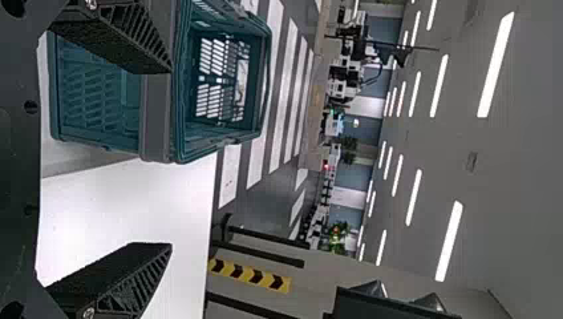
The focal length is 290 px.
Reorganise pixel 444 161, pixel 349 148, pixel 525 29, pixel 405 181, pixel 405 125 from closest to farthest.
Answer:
pixel 525 29 → pixel 444 161 → pixel 405 181 → pixel 405 125 → pixel 349 148

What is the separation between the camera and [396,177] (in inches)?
337.57

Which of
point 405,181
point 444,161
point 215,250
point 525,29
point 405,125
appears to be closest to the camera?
point 215,250

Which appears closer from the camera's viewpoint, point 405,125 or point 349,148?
point 405,125

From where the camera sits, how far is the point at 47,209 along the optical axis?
335mm

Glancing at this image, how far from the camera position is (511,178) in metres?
2.847

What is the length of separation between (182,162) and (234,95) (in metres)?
0.306

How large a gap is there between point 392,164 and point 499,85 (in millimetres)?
6516

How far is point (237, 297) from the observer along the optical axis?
268.1cm

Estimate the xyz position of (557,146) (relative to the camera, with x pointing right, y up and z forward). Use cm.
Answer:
(223.9, 9.1, 232.3)

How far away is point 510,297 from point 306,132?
16.467 feet

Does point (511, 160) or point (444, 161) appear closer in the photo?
point (511, 160)

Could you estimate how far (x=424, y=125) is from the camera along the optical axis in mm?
6596

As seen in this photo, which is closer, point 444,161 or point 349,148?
point 444,161

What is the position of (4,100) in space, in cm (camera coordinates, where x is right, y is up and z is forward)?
(-11.1, 2.3, 11.4)

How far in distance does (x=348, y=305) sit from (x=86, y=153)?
5.745ft

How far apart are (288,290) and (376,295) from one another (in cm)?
104.1

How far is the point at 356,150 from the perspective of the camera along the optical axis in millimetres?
12862

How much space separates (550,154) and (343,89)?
23.384 feet

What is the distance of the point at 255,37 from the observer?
1.794 feet

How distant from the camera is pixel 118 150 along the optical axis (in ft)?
1.033

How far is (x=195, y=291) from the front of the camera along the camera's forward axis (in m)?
0.785

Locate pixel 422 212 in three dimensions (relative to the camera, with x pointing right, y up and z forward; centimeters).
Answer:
(269.4, -102.9, 546.8)
